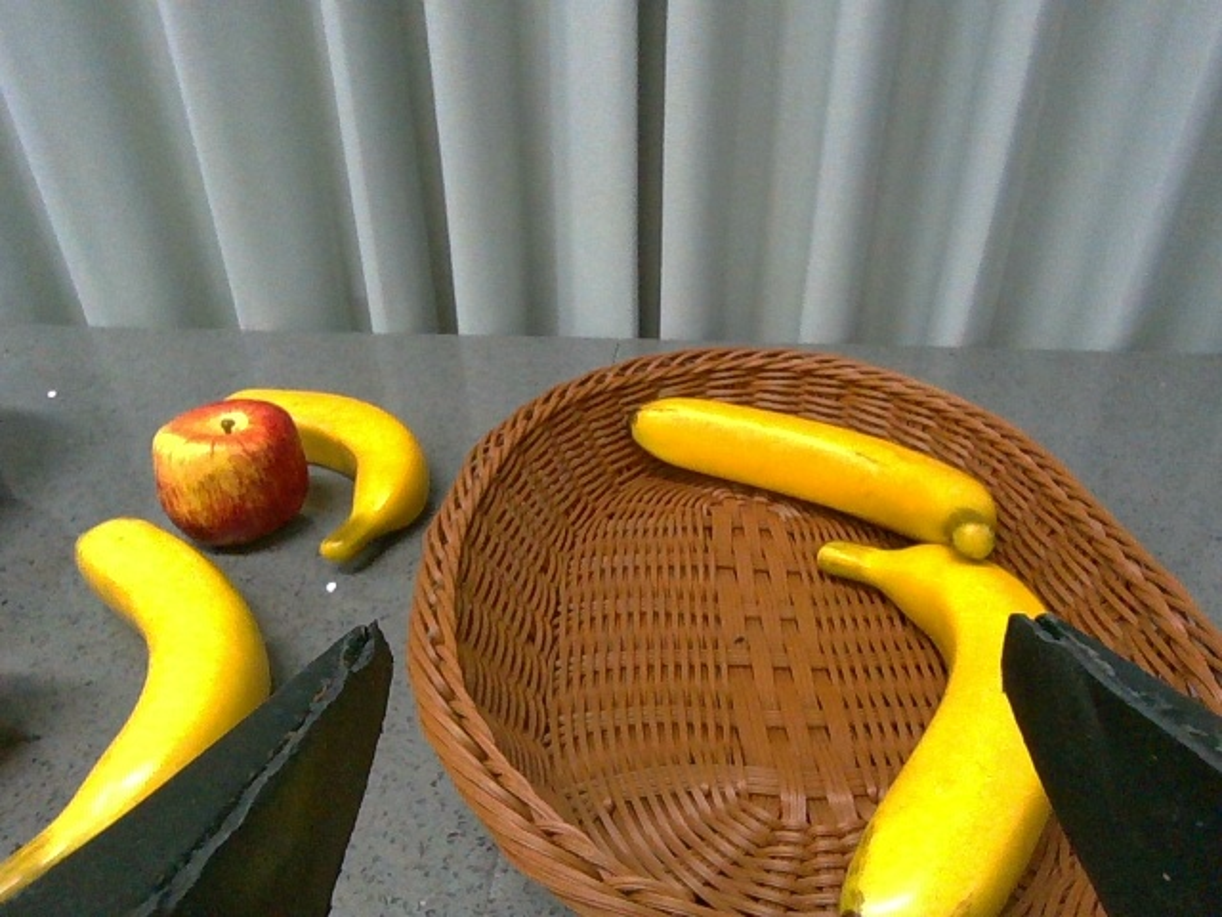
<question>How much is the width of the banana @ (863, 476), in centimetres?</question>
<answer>3.9cm</answer>
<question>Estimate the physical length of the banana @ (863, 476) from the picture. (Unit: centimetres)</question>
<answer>17.9cm</answer>
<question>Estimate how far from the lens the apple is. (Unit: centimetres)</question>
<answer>36.4cm</answer>
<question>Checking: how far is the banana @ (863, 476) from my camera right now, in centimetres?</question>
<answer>35.8cm</answer>
